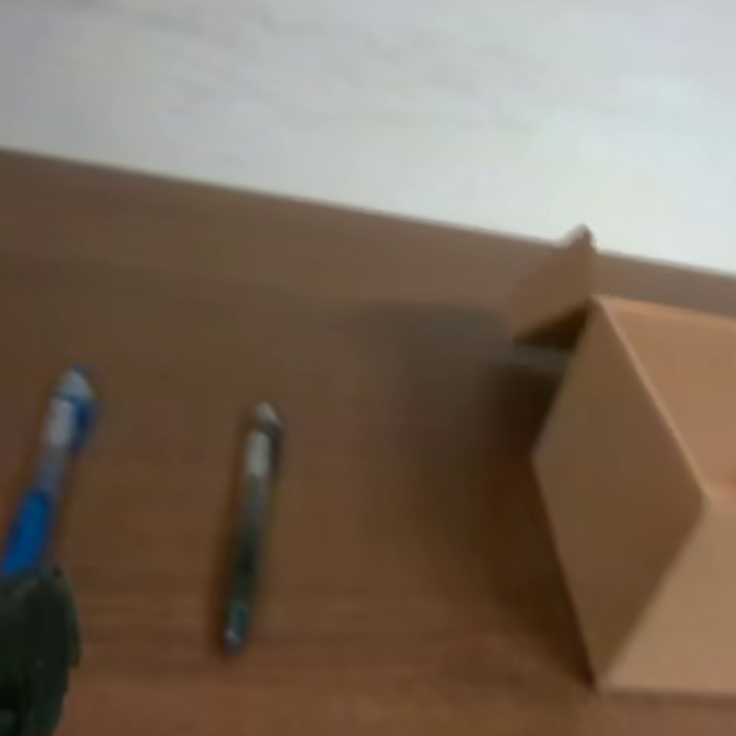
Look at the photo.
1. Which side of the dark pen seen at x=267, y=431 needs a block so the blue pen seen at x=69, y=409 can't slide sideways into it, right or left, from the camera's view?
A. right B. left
B.
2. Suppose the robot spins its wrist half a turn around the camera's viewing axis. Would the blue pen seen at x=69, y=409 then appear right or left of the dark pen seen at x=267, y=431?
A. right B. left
A.
